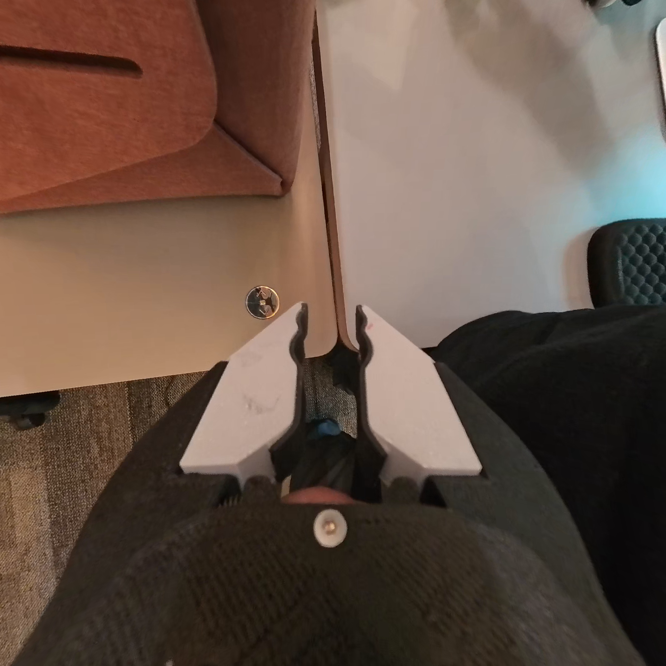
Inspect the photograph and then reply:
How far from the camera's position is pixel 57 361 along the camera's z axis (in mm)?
254

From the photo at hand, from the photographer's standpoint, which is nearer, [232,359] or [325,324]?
[232,359]

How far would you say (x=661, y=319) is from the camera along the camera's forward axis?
155 millimetres

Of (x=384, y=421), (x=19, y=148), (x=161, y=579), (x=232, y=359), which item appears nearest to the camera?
(x=161, y=579)

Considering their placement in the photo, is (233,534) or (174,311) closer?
(233,534)

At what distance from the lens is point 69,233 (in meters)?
0.258

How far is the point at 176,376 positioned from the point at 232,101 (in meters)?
0.975

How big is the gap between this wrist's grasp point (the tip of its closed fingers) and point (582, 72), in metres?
0.461

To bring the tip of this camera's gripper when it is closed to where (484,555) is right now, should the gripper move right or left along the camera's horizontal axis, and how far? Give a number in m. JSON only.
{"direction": "right", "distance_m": 0.026}

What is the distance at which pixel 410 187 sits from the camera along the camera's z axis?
0.288 meters

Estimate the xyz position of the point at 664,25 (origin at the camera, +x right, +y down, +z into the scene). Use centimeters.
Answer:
(42.6, -39.5, 35.9)

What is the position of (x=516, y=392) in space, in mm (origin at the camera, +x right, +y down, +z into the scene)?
(122, 39, 185)

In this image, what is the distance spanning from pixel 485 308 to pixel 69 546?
136.5cm

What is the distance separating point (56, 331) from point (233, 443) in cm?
29.5

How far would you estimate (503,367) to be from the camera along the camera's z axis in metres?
0.211

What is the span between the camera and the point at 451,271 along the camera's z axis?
0.970 feet

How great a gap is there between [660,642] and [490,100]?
0.425 metres

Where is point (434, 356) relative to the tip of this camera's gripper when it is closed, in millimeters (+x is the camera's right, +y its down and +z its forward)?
(103, 39, 132)

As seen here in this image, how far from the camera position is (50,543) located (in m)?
0.882

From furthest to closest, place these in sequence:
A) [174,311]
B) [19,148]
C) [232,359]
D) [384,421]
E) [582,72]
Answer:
[582,72] > [174,311] > [19,148] > [232,359] > [384,421]

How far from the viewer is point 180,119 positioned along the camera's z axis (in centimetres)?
12.2

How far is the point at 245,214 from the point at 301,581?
30.7 cm

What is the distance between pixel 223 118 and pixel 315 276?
15.8cm

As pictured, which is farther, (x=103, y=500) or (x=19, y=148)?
(x=19, y=148)

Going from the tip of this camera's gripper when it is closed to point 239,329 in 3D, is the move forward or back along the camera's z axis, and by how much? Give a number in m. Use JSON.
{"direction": "forward", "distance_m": 0.135}

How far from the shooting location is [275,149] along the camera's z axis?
21.1 centimetres

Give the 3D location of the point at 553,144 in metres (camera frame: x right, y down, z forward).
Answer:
(0.257, -0.219, 0.326)
